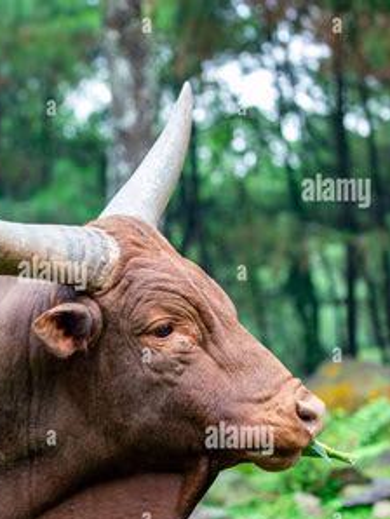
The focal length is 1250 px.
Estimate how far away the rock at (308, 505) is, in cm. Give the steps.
Edges: (295, 503), (321, 503)
Actual size ≈ 19.9 cm
Apparent size = 321 − 295 = 26 px
Depth = focal length × actual size / apparent size = 1250 × 19.9 / 26 = 956.7 cm
